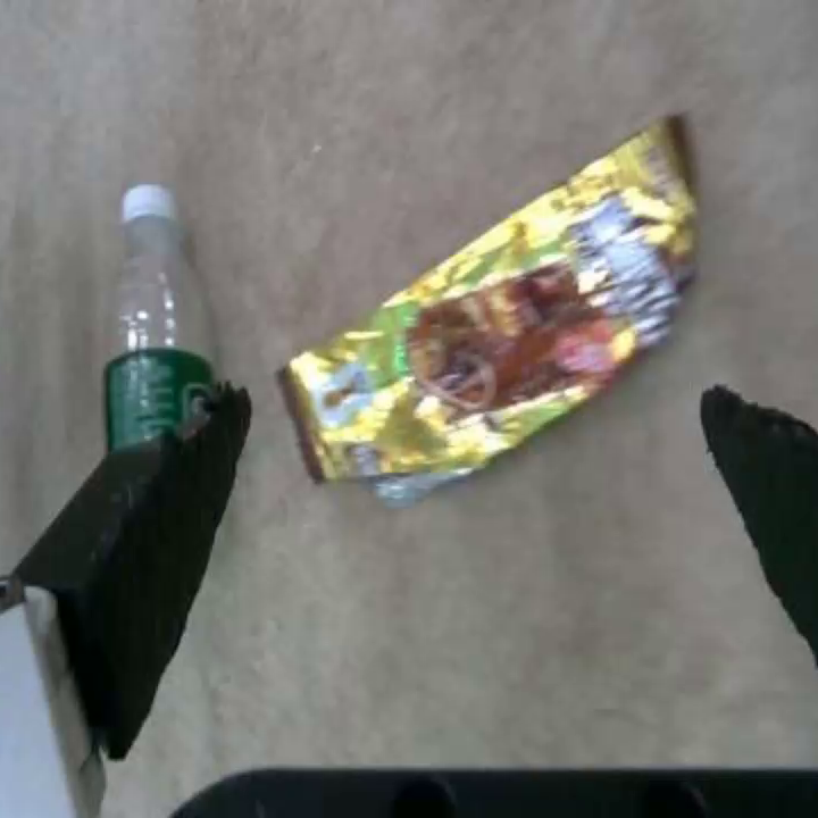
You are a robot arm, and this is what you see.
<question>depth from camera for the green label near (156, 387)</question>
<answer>Approx. 11.6 in.</answer>
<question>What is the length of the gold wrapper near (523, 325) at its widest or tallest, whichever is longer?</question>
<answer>Approx. 7.8 in.</answer>
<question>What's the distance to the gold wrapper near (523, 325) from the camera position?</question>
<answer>Approx. 9.6 in.</answer>
